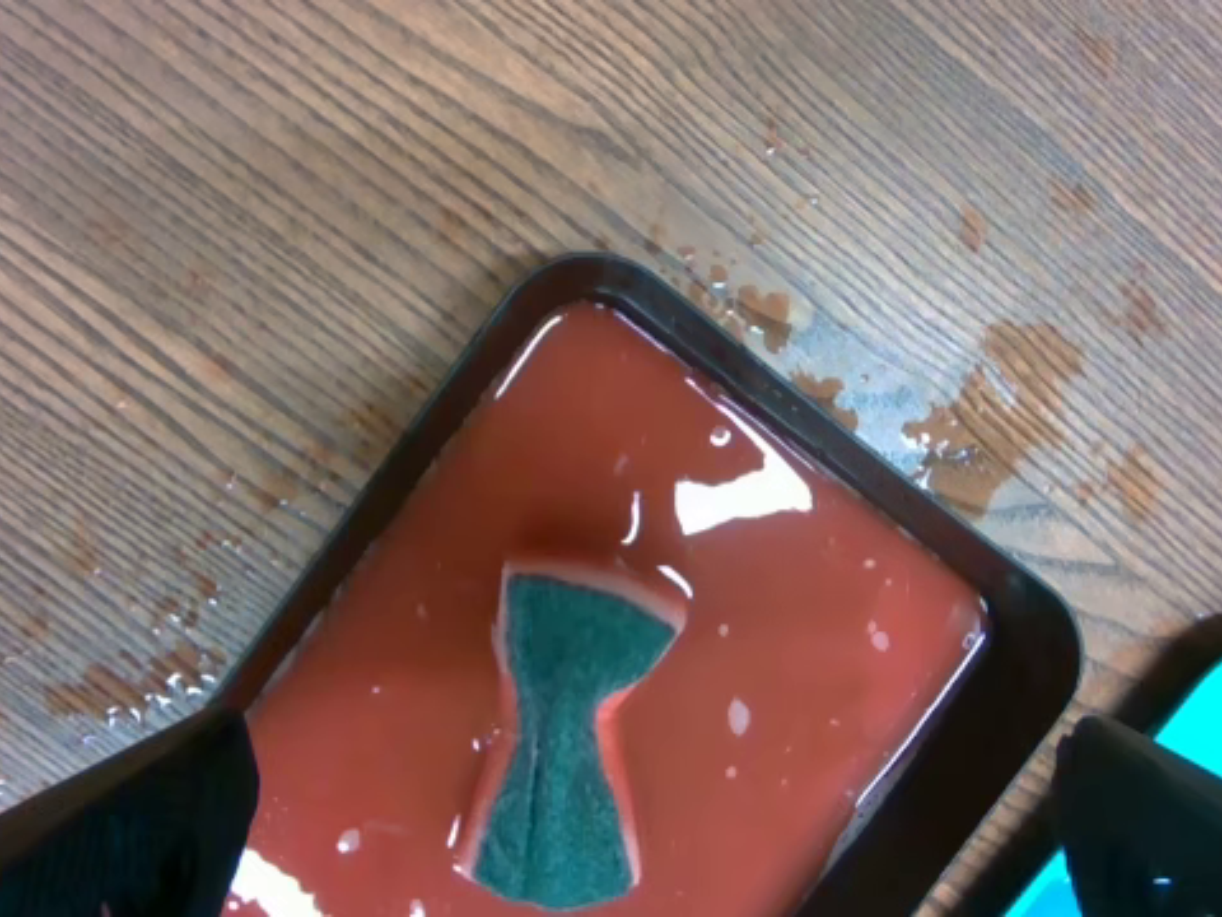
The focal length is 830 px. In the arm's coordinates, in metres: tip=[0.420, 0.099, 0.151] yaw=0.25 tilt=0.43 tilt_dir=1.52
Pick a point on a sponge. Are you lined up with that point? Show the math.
Sponge: at (589, 625)
Where the gripper would land: (585, 547)
Offset right in the image ≈ 0.000 m
Offset up in the image ≈ -0.016 m
Image right, in the arm's axes = (cos(yaw), sin(yaw)) = (cos(0.25), sin(0.25)) = (0.969, 0.247)
Image up, in the arm's axes = (-sin(yaw), cos(yaw)) = (-0.247, 0.969)
Move = offset right * image right + offset up * image up = 0.000 * (0.969, 0.247) + (-0.016) * (-0.247, 0.969) = (0.004, -0.016) m
New position = tip + move = (0.420, 0.099) + (0.004, -0.016) = (0.424, 0.083) m
Distance to move = sqrt(0.004^2 + (-0.016)^2) = 0.016 m
Lined up (within 0.02 m)? 0.016 < 0.02, so yes
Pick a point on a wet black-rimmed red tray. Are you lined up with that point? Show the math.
Wet black-rimmed red tray: at (955, 765)
Where the gripper would land: (585, 547)
Offset right in the image ≈ 0.114 m
Offset up in the image ≈ -0.067 m
Image right, in the arm's axes = (cos(yaw), sin(yaw)) = (cos(0.25), sin(0.25)) = (0.969, 0.247)
Image up, in the arm's axes = (-sin(yaw), cos(yaw)) = (-0.247, 0.969)
Move = offset right * image right + offset up * image up = 0.114 * (0.969, 0.247) + (-0.067) * (-0.247, 0.969) = (0.127, -0.037) m
New position = tip + move = (0.420, 0.099) + (0.127, -0.037) = (0.547, 0.062) m
Distance to move = sqrt(0.127^2 + (-0.037)^2) = 0.132 m
Lined up (within 0.02 m)? 0.132 >= 0.02, so no
